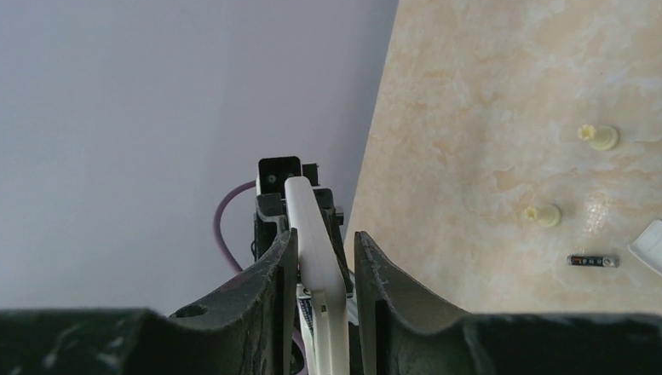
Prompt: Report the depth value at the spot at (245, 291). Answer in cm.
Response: 8.6

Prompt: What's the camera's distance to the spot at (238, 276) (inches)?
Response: 3.8

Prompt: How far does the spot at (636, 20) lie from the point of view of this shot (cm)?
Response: 34.1

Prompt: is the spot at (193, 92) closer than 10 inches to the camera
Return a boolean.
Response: False

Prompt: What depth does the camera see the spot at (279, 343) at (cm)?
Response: 9.5

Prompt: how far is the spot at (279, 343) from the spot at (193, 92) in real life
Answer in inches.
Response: 23.7

